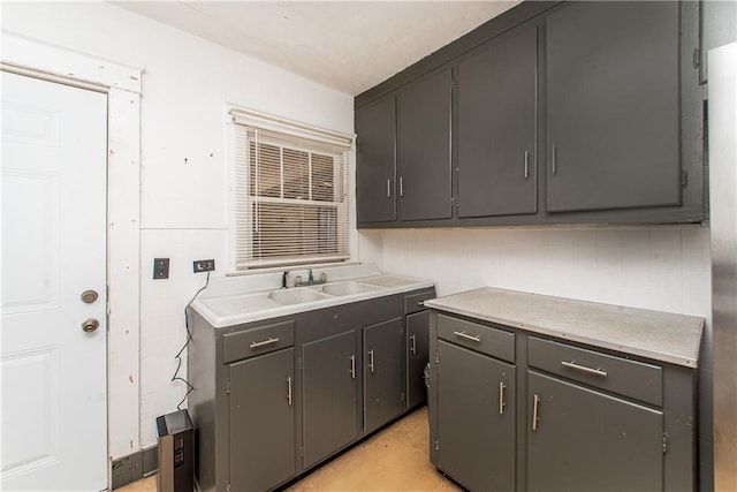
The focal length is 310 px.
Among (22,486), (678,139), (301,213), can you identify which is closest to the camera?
(678,139)

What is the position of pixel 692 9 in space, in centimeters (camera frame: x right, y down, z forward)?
(122, -89, 116)

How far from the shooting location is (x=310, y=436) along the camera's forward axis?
176 centimetres

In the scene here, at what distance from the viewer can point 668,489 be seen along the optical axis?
104cm

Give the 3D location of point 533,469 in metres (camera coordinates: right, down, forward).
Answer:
(0.73, 0.99, 1.37)

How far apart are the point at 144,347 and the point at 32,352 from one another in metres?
0.44

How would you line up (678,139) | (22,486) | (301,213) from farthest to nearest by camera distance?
1. (301,213)
2. (22,486)
3. (678,139)

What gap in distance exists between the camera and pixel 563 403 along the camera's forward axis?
1278 mm

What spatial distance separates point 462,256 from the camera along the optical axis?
95.0 inches

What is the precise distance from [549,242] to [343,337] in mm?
1426

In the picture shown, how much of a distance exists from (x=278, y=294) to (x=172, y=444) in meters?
0.98

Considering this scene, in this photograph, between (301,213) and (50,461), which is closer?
(50,461)

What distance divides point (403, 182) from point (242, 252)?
4.18ft

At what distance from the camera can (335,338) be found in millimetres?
1885

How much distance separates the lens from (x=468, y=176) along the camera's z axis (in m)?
1.92

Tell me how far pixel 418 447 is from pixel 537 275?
136 centimetres

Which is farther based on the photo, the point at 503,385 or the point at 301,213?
the point at 301,213

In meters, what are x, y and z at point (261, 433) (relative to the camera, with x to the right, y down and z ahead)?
(-0.54, 0.96, 1.58)

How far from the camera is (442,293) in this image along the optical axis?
2537 mm

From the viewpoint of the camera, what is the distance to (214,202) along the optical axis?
2.02 meters

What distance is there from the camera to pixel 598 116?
54.7 inches

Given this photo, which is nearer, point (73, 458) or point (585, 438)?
point (585, 438)

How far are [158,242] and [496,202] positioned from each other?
1986 millimetres
